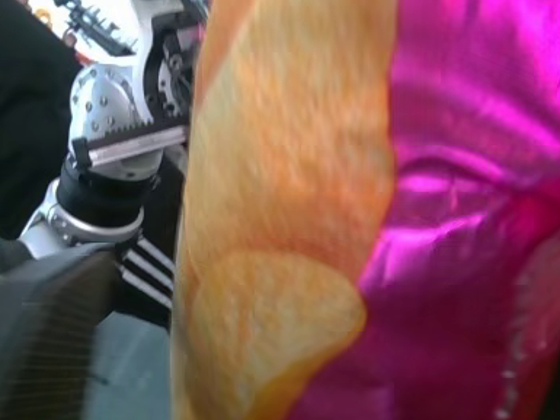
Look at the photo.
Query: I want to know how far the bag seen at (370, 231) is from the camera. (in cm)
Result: 6.1 cm.
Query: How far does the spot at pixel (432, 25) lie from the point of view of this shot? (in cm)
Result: 5.9 cm.
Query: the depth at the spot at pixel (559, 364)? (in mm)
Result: 78 mm.
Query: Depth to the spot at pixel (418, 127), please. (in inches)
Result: 2.4 in.
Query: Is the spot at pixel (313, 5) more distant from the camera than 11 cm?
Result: No.
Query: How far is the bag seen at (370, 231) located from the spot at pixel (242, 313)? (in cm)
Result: 2.4 cm.
